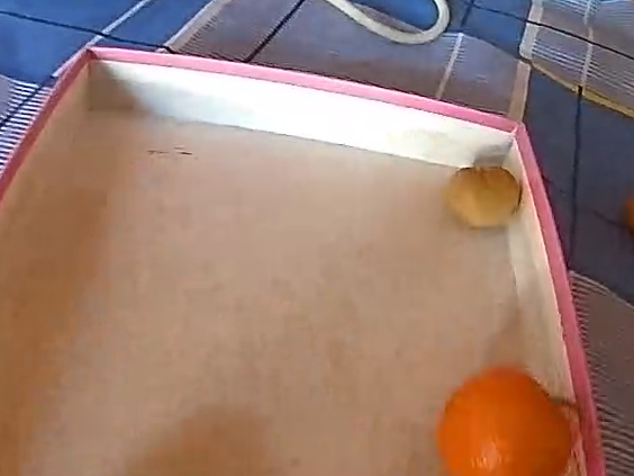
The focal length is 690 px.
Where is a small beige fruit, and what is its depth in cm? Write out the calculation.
Pixel: (483, 197)
Opposite edges: (445, 196), (521, 196)
Size in pixels = 521 - 445 = 76 px
True size ≈ 3.0 cm
Depth = focal length * true size / size in pixels = 690 * 3.0 / 76 = 27.2 cm
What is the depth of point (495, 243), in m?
0.27
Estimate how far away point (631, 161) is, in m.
0.33
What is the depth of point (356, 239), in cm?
25.4
